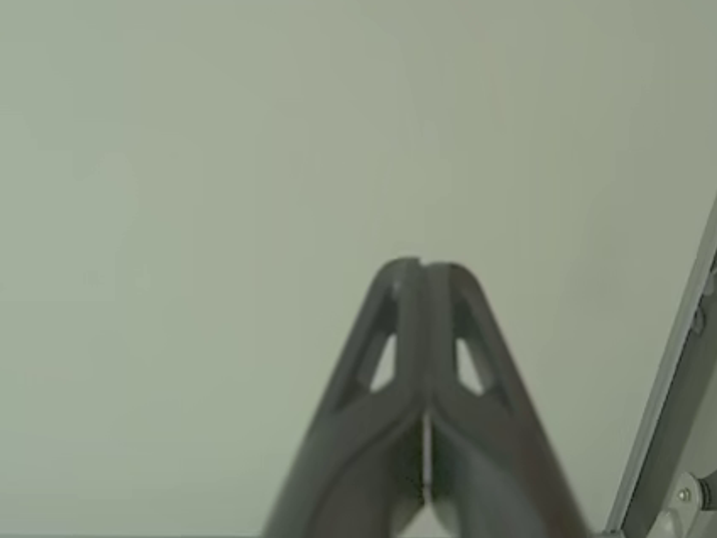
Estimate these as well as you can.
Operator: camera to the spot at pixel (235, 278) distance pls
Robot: About 86 cm
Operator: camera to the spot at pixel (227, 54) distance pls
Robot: About 73 cm
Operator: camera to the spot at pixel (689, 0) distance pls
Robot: About 70 cm
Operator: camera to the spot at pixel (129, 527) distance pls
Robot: About 107 cm
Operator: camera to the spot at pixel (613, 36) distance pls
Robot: About 72 cm
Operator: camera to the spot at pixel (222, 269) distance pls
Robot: About 86 cm
